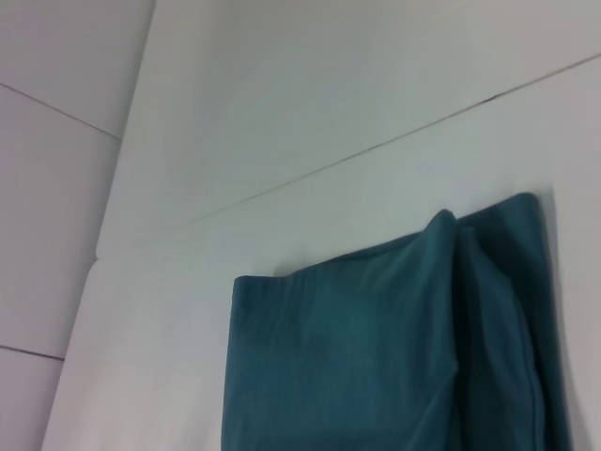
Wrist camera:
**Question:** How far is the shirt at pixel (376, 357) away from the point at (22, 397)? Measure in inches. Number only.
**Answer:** 25.4

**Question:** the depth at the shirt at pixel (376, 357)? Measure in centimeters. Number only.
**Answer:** 40.7

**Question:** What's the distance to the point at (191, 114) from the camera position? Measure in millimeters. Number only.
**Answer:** 800

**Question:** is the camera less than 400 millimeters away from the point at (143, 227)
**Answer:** No

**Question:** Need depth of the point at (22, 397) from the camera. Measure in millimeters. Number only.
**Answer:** 832

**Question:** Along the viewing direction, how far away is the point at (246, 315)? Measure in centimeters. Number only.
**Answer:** 54.2

